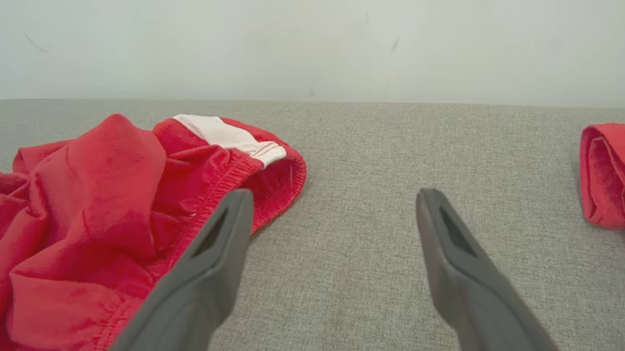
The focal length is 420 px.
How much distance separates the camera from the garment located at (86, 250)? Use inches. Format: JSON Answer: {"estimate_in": 7.5}
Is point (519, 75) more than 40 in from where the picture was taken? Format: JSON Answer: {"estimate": false}
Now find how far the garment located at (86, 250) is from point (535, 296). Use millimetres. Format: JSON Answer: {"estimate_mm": 209}
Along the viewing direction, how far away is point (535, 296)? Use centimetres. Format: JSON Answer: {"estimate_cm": 19.4}
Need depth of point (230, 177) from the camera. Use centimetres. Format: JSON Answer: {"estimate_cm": 24.0}
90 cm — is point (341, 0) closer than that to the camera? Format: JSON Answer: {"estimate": true}
